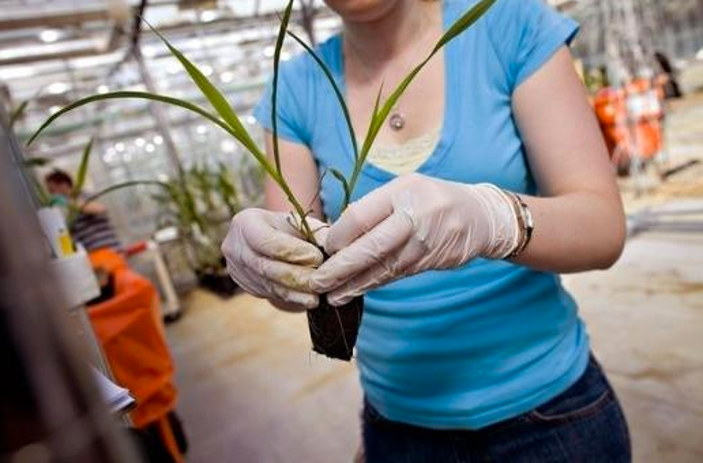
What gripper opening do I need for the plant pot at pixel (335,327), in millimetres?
55mm.
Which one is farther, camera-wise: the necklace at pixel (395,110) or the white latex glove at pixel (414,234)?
The necklace.
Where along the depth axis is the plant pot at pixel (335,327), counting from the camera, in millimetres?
506mm.
